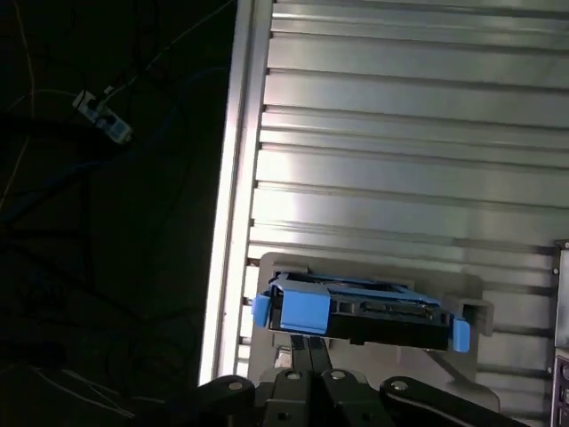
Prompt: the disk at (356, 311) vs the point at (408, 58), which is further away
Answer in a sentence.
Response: Between the disk at (356, 311) and the point at (408, 58), the one lying at greater depth is the point at (408, 58).

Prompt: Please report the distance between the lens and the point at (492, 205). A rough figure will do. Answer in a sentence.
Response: Seen from the camera, the point at (492, 205) lies at a depth of 0.35 metres.

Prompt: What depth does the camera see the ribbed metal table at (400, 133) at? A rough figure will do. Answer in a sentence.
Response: The ribbed metal table at (400, 133) has a depth from the camera of 0.35 metres.

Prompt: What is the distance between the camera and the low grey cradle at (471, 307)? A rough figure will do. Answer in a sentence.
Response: The low grey cradle at (471, 307) sits 0.32 metres from the camera.

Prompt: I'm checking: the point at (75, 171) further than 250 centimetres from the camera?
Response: no

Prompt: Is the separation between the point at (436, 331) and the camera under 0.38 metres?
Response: yes

